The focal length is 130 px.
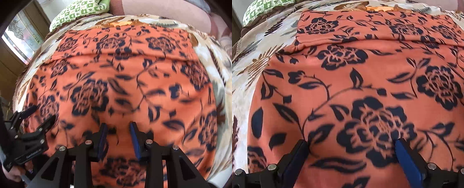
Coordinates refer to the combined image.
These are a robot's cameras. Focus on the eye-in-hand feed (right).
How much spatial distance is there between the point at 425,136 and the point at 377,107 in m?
0.055

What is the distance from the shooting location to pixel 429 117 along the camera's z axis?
107mm

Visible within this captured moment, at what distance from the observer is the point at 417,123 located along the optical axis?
10.6cm

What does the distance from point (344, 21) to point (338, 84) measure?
0.177 m

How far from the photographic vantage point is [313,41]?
0.198 m

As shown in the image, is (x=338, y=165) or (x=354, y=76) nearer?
(x=338, y=165)

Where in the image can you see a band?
(371, 27)

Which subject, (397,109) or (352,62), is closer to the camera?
(397,109)

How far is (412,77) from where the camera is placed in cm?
13.7

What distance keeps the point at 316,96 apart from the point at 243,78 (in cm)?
21.0

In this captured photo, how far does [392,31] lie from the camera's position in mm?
204

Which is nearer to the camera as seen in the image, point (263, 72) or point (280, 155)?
point (280, 155)

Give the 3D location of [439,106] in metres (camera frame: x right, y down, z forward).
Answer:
(0.099, 0.011, 0.111)

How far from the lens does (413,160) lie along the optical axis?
7.0 cm

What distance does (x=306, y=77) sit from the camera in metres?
0.151

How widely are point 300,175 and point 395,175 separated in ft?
0.271

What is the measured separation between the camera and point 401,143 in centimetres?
9.1

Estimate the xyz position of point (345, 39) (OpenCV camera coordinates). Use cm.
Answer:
(-0.4, -9.0, 19.6)
